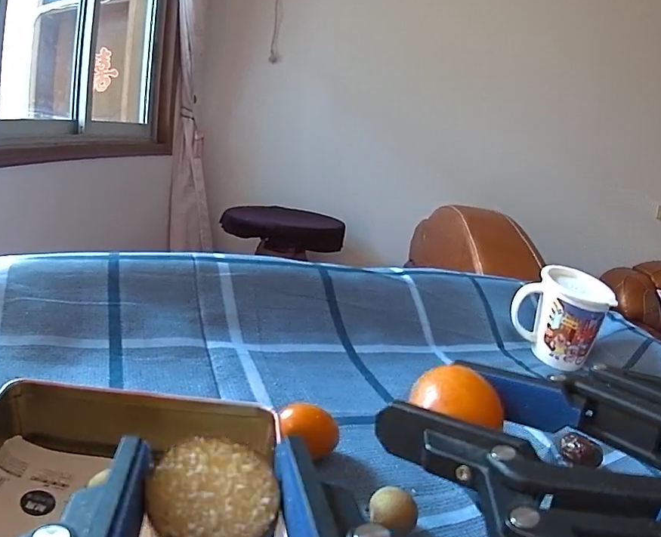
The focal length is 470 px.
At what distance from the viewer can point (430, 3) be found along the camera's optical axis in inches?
91.08

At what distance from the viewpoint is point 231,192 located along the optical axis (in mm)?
2638

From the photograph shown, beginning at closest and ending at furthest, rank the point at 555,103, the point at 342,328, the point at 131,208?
1. the point at 342,328
2. the point at 131,208
3. the point at 555,103

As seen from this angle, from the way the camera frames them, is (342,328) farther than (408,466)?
Yes

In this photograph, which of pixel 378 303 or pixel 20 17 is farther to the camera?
pixel 20 17

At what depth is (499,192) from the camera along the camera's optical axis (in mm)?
2515

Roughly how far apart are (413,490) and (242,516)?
0.192 meters

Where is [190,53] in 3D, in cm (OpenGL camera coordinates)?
(-65.9, 115.4, -216.9)

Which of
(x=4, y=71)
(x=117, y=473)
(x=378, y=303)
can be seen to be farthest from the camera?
(x=4, y=71)

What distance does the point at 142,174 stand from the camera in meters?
2.079

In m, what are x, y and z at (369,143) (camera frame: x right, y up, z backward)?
(0.238, 0.700, -2.538)

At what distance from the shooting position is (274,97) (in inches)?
99.22

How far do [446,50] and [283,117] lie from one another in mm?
1028

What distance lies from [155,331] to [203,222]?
2.203m

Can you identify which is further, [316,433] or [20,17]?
[20,17]

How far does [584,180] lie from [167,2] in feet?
8.159

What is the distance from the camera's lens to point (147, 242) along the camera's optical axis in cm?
221.4

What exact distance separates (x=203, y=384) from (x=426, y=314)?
0.271 meters

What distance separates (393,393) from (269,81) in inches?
96.84

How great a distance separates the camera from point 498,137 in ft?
8.024

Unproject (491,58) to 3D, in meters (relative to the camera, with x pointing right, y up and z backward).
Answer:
(0.977, 1.195, -2.347)

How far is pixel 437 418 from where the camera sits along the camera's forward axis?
135 mm

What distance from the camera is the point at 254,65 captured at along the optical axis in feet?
8.154
